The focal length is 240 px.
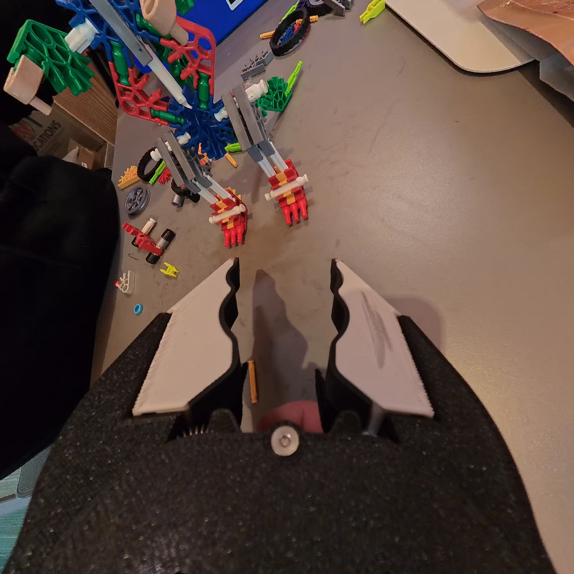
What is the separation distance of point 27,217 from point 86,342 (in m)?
0.13

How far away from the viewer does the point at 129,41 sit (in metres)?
0.11

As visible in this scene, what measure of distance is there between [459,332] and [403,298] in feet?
0.10

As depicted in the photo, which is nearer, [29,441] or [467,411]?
[467,411]

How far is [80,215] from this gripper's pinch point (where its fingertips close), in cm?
24.9

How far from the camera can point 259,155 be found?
0.15 meters

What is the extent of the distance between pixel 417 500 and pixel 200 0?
0.44m

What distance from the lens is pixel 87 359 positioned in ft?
0.80

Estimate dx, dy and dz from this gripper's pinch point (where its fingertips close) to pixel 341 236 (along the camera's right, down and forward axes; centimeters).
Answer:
(3.6, -1.9, 0.8)

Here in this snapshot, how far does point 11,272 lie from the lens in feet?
0.64

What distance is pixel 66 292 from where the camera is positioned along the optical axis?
0.757 ft

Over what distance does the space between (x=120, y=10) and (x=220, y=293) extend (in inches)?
4.89

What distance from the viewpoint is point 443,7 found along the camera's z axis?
0.17 metres

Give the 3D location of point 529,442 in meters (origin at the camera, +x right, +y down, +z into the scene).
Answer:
(0.098, 0.063, 0.097)

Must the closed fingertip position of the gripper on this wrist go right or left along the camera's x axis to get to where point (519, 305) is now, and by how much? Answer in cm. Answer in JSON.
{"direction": "right", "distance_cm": 10.6}

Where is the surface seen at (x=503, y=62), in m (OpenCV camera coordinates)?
(0.126, -0.131, 0.140)

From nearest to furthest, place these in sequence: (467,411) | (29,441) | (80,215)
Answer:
(467,411)
(29,441)
(80,215)

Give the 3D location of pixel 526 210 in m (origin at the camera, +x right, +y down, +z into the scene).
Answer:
(0.119, -0.038, 0.119)

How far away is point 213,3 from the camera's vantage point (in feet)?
0.90

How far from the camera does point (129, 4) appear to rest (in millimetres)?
99

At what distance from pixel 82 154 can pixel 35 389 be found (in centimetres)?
272.4

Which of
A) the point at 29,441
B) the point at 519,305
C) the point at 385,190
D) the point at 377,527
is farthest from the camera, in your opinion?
the point at 29,441

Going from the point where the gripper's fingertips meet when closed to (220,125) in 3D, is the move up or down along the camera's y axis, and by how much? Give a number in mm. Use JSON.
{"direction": "up", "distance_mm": 81}

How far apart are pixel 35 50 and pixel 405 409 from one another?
18.5 cm

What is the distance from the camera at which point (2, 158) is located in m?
0.22

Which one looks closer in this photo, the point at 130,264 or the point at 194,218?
the point at 194,218

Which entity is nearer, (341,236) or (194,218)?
(341,236)
